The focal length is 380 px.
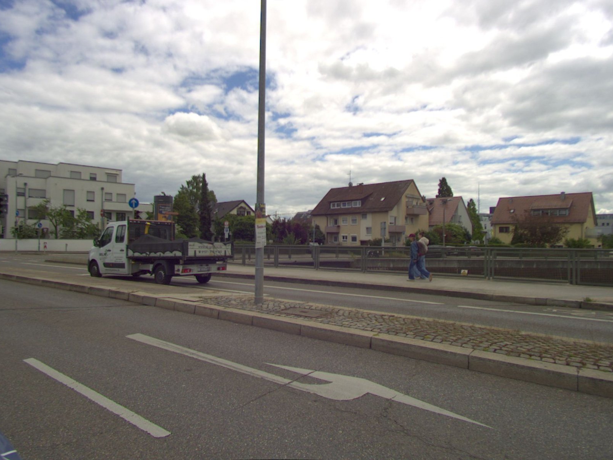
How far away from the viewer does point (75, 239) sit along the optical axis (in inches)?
1939

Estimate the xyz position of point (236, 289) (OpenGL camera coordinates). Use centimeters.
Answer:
(-227, -186, -1230)

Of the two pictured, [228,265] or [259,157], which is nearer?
[259,157]

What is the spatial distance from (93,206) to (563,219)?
73850 mm

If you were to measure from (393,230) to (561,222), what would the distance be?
22.0 metres

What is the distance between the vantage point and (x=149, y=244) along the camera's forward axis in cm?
1247

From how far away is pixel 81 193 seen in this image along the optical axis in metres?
53.4

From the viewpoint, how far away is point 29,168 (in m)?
51.8

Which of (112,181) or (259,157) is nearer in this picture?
(259,157)

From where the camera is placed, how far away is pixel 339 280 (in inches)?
542

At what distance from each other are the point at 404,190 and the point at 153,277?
50097mm

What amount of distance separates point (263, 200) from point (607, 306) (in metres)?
8.24

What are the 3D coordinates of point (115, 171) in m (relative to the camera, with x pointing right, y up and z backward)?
(-30.13, 8.96, -58.54)

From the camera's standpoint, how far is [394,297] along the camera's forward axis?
10.8 m

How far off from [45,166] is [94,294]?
182 ft

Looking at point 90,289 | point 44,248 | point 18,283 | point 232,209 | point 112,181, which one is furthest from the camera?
point 232,209

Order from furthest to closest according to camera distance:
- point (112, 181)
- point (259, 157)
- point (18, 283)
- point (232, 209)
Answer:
1. point (232, 209)
2. point (112, 181)
3. point (18, 283)
4. point (259, 157)

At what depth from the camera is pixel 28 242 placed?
47.3 metres

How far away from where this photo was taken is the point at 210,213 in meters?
77.5

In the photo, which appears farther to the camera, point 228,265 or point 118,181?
point 118,181

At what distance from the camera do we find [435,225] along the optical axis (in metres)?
74.1

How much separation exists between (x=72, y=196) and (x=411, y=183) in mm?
50064

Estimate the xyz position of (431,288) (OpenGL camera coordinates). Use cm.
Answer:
(373, -171, -1171)
